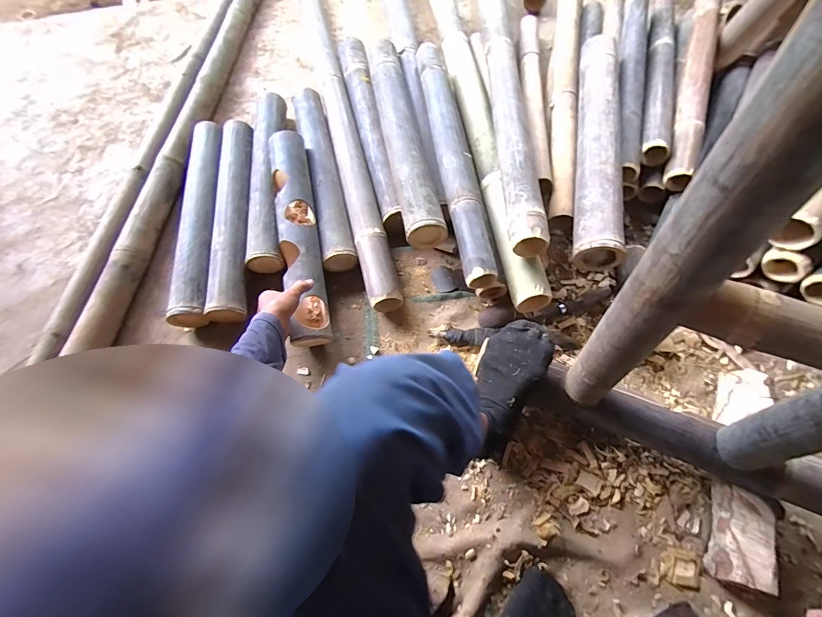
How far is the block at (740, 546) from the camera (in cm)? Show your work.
Opposite edges: (740, 488), (741, 587)
Physical span ≈ 15.3 cm
Span in the image = sqrt((741 - 740)^2 + (587 - 488)^2) = 99 px
Focal length ≈ 370 px
Depth = focal length * physical span / span in the image = 370 * 15.3 / 99 = 57.2 cm
